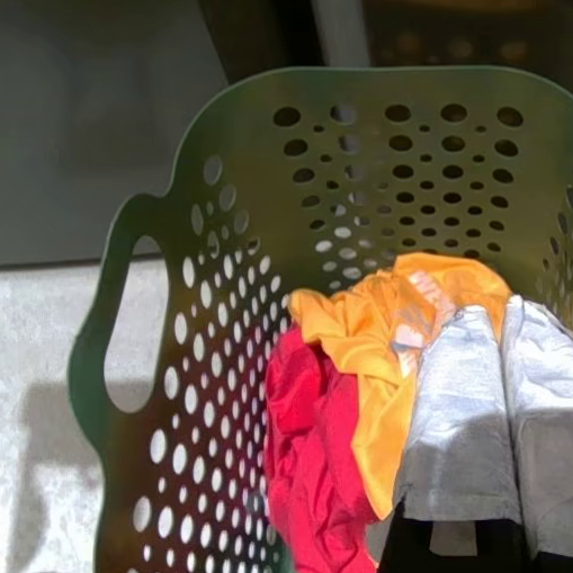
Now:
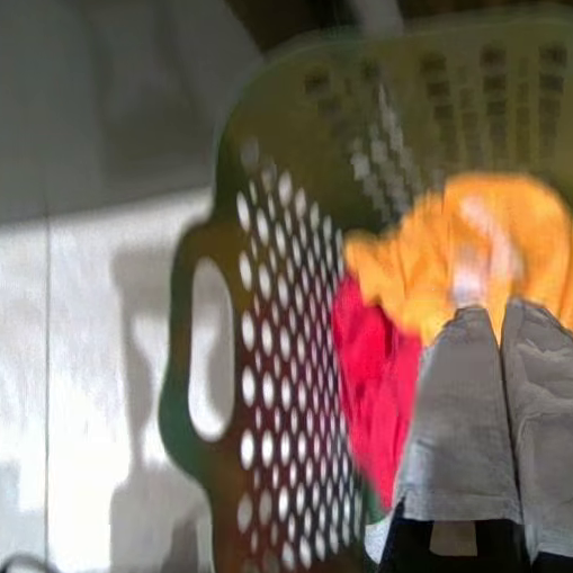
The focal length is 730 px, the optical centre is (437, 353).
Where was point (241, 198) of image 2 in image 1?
[197, 209]
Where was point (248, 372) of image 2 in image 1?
[173, 368]
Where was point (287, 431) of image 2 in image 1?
[204, 453]
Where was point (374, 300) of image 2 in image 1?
[314, 343]
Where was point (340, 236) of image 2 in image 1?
[286, 295]
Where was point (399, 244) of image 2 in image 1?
[345, 301]
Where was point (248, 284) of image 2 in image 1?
[189, 286]
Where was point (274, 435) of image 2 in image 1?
[189, 447]
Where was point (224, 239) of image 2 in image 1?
[173, 229]
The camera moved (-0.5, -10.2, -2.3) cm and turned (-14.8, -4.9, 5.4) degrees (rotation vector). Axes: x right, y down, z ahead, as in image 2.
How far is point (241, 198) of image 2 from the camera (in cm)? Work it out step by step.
In image 1: (197, 209)
Lens distortion: small
Without the rotation = (197, 209) rotated by (14.8, 4.9, -5.4) degrees = (225, 27)
Disparity in y = 27 - 198 = -171 px
Pixels from centre = 27 - 353 = -326 px
Depth = (focal length × move down - pixels from centre × move ahead) / disparity = (730 × (-10.2) - (-326) × (-2.3)) / (-171) = (-7446 - 749.8) / (-171) = -8195.8 / (-171) = 47.9 cm
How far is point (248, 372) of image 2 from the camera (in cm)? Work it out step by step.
In image 1: (173, 368)
Lens distortion: small
Without the rotation = (173, 368) rotated by (14.8, 4.9, -5.4) degrees = (230, 201)
Disparity in y = 201 - 372 = -171 px
Pixels from centre = 201 - 353 = -152 px
Depth = (focal length × move down - pixels from centre × move ahead) / disparity = (730 × (-10.2) - (-152) × (-2.3)) / (-171) = (-7446 - 349.6) / (-171) = -7795.6 / (-171) = 45.6 cm
